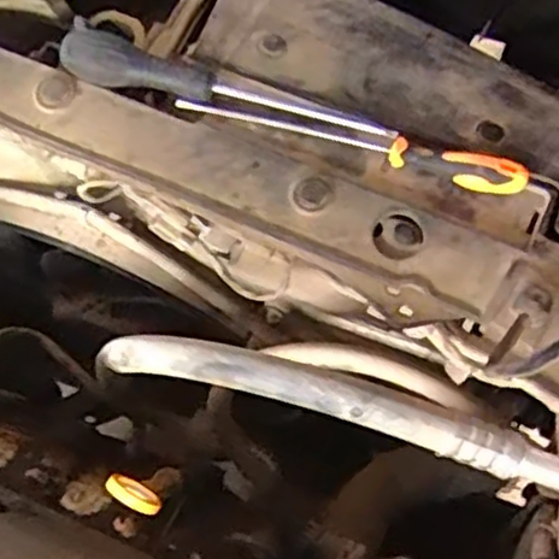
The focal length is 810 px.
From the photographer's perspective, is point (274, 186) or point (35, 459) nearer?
point (274, 186)

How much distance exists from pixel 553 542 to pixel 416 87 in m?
0.356

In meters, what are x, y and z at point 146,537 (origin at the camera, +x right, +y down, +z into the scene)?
(-0.098, 0.190, 0.588)

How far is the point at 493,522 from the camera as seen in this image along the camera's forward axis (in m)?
0.797

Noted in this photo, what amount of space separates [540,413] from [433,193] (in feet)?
0.854

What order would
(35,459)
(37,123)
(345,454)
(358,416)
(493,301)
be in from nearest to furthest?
(358,416)
(493,301)
(37,123)
(35,459)
(345,454)

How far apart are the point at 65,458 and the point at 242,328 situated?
172 mm

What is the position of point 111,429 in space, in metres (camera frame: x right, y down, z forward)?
(-0.221, 0.197, 1.057)

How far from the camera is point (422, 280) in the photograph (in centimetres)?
49.0

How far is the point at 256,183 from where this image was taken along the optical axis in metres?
0.522

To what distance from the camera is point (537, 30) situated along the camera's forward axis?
67.1 cm

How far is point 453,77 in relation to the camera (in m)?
0.558

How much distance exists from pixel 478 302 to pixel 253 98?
0.648ft

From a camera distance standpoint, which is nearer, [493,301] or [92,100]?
[493,301]

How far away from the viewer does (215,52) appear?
1.841 feet

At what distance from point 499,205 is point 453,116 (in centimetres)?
6.9

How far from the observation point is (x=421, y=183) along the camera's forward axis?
1.727ft

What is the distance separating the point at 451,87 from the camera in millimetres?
555

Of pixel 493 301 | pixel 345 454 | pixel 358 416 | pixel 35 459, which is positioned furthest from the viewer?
pixel 345 454

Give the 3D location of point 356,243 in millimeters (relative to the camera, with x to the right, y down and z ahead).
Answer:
(47, -22, 504)

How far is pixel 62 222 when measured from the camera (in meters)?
0.630

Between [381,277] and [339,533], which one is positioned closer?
[381,277]

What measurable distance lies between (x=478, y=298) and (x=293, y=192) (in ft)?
0.432
